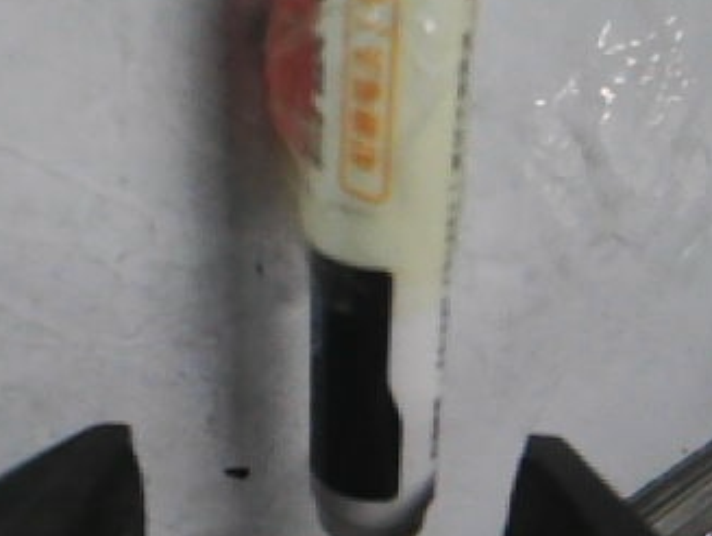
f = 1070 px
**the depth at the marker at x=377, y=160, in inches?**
4 inches

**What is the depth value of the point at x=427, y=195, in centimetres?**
11 centimetres

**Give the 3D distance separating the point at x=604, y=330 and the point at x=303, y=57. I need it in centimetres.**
11 centimetres

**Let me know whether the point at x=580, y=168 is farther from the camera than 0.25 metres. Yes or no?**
no

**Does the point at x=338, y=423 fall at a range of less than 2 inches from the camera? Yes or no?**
no

